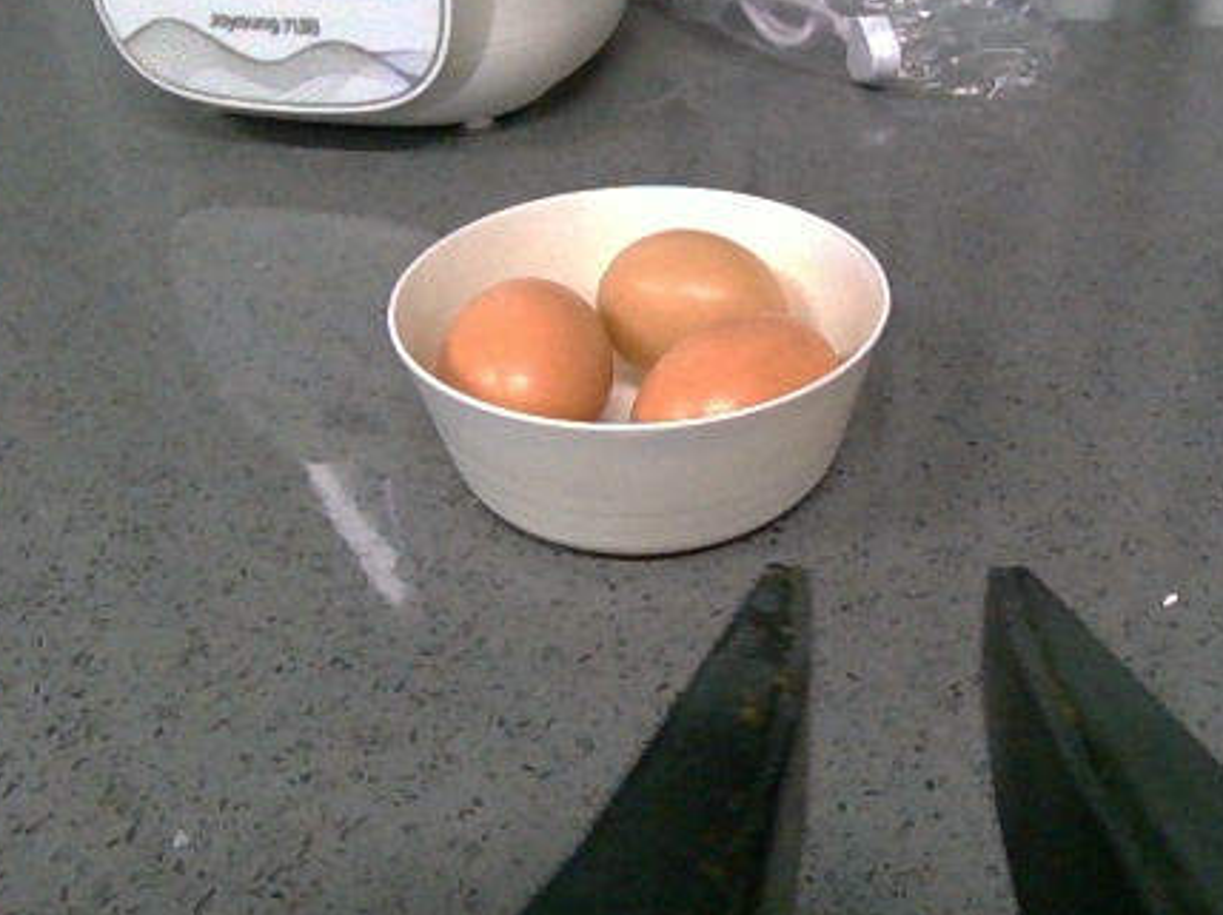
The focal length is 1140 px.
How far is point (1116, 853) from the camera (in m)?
0.069
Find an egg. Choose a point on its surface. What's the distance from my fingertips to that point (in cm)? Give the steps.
Where the fingertips would meet: pixel (870, 596), depth ≈ 10.0 cm
Egg: pixel (528, 349), depth ≈ 26.1 cm
Forward = object depth - fingertip depth = 26.1 - 10.0 = 16.1 cm
Right of the fingertips ≈ -6.6 cm
Down from the fingertips ≈ -2.1 cm
Distance = sqrt(forward^2 + right^2 + down^2) = sqrt(16.1^2 + (-6.6)^2 + (-2.1)^2) = 17.5 cm
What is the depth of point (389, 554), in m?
0.260
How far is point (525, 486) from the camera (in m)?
0.241
